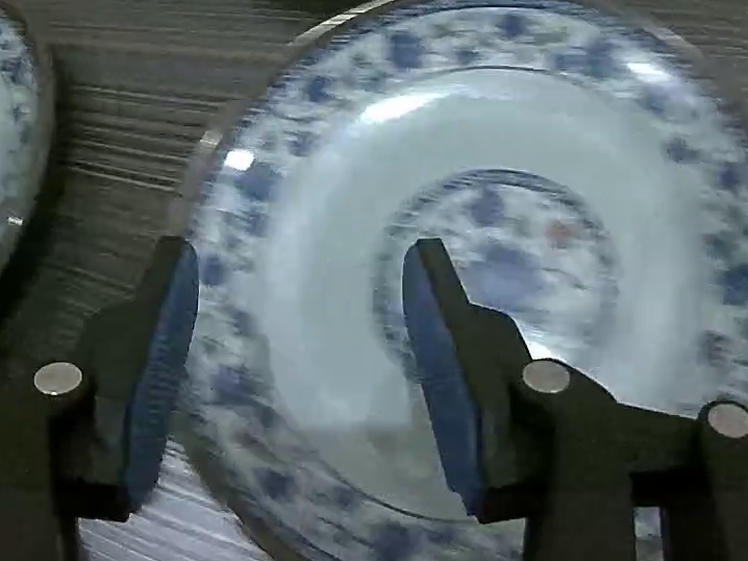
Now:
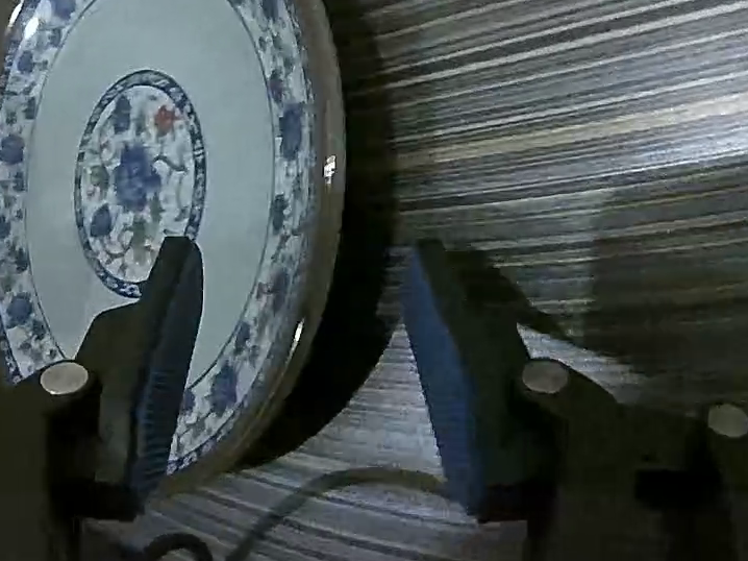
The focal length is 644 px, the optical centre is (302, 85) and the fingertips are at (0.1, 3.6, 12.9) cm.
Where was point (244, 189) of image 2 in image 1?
[666, 320]
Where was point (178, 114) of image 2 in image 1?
[584, 234]
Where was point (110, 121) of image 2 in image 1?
[467, 209]
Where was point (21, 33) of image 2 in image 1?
[324, 54]
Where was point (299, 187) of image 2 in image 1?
out of view
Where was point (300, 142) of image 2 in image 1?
out of view
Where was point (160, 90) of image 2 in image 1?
[557, 202]
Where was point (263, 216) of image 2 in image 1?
[683, 346]
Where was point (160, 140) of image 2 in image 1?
[553, 252]
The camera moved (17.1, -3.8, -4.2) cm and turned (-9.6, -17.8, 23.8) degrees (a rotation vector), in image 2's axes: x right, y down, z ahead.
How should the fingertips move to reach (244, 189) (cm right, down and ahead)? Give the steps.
Match in image 1: (666, 320)
Lens distortion: too large to triangulate
Depth ≈ 15.8 cm
Right of the camera = (x - centre x) × depth / focal length = (244 - 302) × 15.8 / 644 = -1.4 cm
Down from the camera = (y - centre y) × depth / focal length = (189 - 85) × 15.8 / 644 = 2.6 cm
From the fingertips = (right, down, depth) - fingertips = (-1.4, 2.6, 15.8) - (0.1, 3.6, 12.9) = (-1.5, -1.0, 2.9) cm
Between the fingers? no
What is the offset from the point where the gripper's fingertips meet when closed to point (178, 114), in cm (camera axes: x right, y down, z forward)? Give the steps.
Match in image 1: (584, 234)
Lens distortion: large, but it mostly cancels out here
Without the rotation = (584, 234) rotated by (9.6, 17.8, -23.8) degrees = (885, -53)
Disparity in x = 885 - 178 = 707 px
Pixels from centre = 885 - 302 = 583 px
Depth = (focal length × move right - pixels from centre × move ahead) / disparity = (644 × 17.1 - 583 × (-4.2)) / 707 = (11012.4 - (-2448.6)) / 707 = 13461 / 707 = 19.0 cm
Right of the camera = (x - centre x) × depth / focal length = (178 - 302) × 19.0 / 644 = -3.7 cm
Down from the camera = (y - centre y) × depth / focal length = (114 - 85) × 19.0 / 644 = 0.9 cm
From the fingertips = (right, down, depth) - fingertips = (-3.7, 0.9, 19.0) - (0.1, 3.6, 12.9) = (-3.8, -2.7, 6.1) cm
Between the fingers? no
